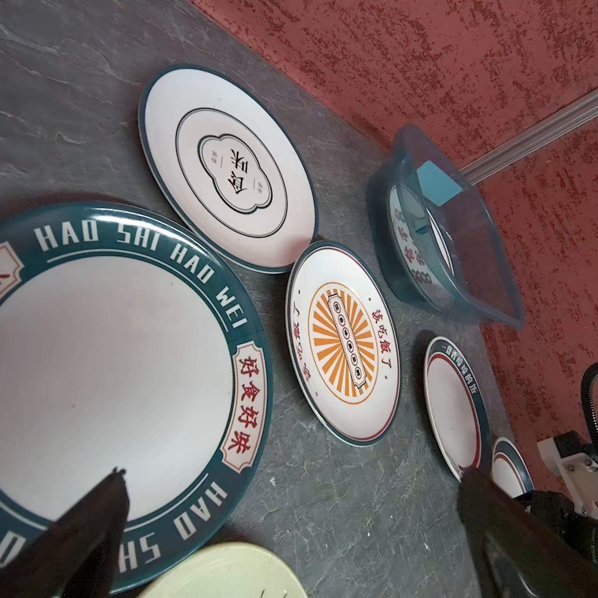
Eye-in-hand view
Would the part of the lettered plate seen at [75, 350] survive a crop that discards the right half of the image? yes
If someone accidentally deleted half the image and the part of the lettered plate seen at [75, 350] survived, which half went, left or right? right
